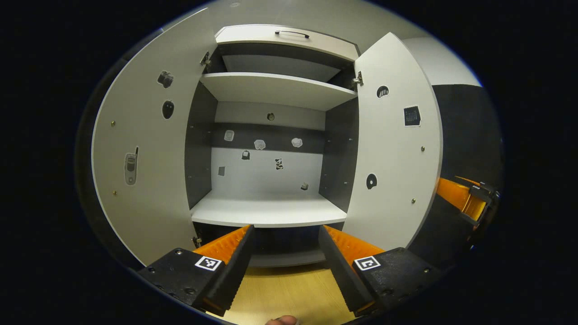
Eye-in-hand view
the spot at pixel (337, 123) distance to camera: 509 mm
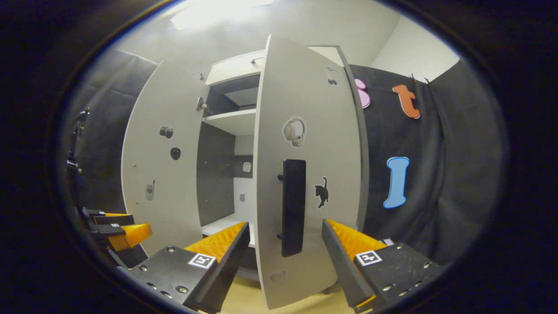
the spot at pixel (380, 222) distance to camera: 605 mm
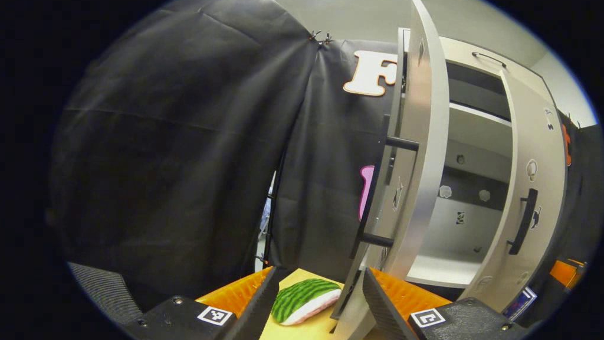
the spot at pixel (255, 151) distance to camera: 595 mm
